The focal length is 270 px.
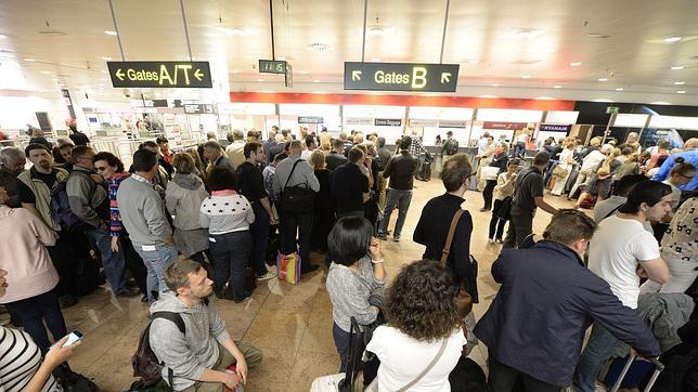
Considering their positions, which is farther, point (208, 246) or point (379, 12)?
point (379, 12)

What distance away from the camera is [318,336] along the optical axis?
274cm

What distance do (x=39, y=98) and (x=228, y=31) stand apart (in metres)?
24.6

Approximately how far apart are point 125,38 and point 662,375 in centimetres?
977

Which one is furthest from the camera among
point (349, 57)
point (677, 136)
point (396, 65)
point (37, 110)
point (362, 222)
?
point (37, 110)

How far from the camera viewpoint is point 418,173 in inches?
399

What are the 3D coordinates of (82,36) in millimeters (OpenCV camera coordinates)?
(-5911, -3551, 6082)

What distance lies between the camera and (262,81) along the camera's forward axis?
1310cm

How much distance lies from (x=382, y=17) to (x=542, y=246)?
4.51 meters

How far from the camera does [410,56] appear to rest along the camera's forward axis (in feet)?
25.1

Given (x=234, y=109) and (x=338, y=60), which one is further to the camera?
(x=234, y=109)

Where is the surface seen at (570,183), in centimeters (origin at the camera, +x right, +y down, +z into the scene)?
(687, -39, 849)

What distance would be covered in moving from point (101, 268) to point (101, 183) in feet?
5.22

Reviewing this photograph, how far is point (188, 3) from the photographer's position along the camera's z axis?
164 inches

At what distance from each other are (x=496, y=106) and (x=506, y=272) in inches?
501

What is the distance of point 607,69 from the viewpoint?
796cm

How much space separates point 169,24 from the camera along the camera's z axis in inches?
206

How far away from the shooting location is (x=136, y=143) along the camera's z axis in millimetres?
10648

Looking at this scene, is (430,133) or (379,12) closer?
(379,12)

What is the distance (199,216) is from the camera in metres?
2.68

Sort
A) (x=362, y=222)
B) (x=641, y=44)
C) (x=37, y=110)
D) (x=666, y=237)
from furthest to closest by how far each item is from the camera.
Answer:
(x=37, y=110), (x=641, y=44), (x=666, y=237), (x=362, y=222)

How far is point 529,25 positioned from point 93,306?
742cm

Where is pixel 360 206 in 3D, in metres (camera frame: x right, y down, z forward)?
(0.16, 0.14, 3.74)
